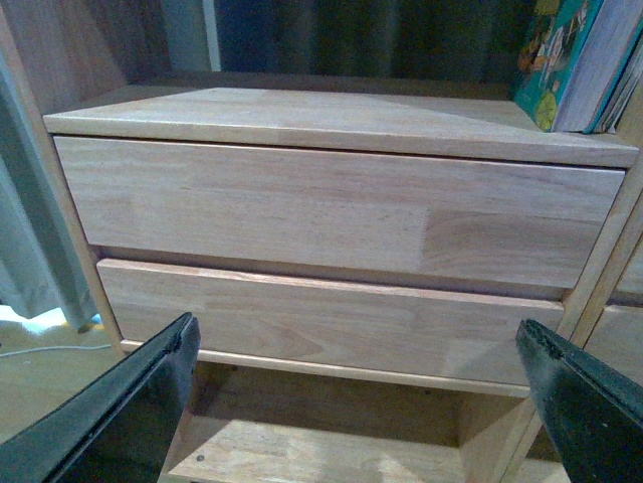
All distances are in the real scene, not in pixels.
| Euclidean the spot at pixel (233, 34)–the spot at pixel (552, 212) | 0.625 m. |
| Euclidean the spot at pixel (149, 82)–the spot at pixel (208, 321) | 0.345 m. |
| Euclidean the spot at pixel (416, 194)–the spot at pixel (302, 203) | 0.111 m. |
| the spot at pixel (233, 34) z distance from camera | 0.726 m. |
| range offset the spot at pixel (149, 82) behind the spot at pixel (78, 24) | 0.112 m. |
